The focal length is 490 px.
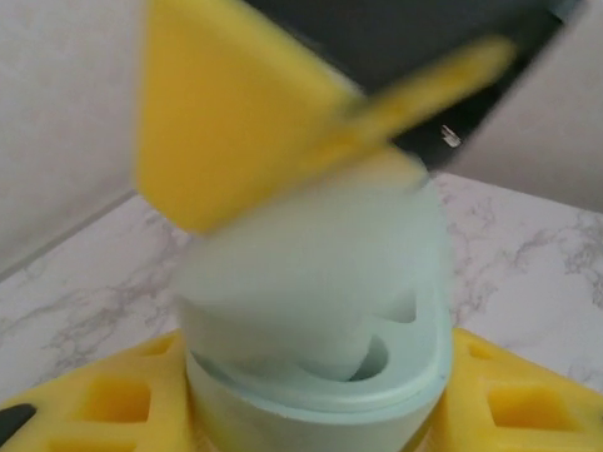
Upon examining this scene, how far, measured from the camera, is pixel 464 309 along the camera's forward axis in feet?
1.708

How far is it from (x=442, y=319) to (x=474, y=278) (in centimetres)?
51.0

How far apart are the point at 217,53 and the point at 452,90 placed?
0.106 feet

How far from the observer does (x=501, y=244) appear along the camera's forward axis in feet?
1.973

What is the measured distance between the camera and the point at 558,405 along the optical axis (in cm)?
6.9

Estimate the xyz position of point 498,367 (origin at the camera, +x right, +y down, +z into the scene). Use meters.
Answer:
(0.031, 0.022, 0.076)

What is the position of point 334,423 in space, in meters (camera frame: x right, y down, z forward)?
(0.004, 0.025, 0.063)

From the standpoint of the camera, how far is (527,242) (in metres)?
0.603

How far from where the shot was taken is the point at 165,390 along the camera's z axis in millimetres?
72

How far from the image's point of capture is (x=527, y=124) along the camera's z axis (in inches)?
27.55

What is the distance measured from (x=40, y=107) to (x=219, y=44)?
24.45 inches

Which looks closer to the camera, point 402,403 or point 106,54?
point 402,403

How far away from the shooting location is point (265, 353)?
71 millimetres

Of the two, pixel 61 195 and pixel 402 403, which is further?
pixel 61 195

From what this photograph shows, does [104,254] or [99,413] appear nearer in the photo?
[99,413]

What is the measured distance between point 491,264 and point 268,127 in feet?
1.848

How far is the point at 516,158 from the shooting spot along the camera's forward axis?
2.417ft
